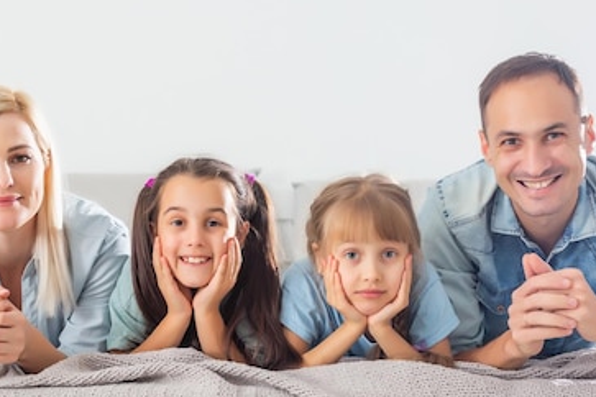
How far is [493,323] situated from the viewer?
1919 millimetres

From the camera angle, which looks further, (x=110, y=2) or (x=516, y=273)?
(x=110, y=2)

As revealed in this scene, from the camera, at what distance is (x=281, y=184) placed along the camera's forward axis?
2.98m

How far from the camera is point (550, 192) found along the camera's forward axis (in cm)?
167

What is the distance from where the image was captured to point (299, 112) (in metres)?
3.06

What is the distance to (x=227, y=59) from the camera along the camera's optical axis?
305 cm

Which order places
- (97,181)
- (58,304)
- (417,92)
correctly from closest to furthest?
(58,304) < (97,181) < (417,92)

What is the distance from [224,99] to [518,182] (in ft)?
4.89

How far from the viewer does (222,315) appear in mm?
1782

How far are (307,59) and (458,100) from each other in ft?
1.48

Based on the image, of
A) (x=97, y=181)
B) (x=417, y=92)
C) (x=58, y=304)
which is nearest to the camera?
(x=58, y=304)

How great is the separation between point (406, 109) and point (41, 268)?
156 cm

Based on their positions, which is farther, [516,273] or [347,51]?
[347,51]

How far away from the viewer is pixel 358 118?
10.1 feet

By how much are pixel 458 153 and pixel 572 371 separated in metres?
1.53

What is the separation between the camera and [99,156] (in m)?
3.03

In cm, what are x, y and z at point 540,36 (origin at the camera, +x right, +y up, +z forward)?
(70, 47, 314)

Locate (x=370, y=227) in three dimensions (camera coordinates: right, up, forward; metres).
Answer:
(0.11, -0.04, 1.67)

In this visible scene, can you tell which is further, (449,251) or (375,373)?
(449,251)

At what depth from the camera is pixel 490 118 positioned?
171 centimetres

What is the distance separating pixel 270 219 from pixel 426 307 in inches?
12.4

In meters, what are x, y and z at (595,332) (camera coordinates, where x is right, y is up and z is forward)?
(0.42, -0.19, 1.54)

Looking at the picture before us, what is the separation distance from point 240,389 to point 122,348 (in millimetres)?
438
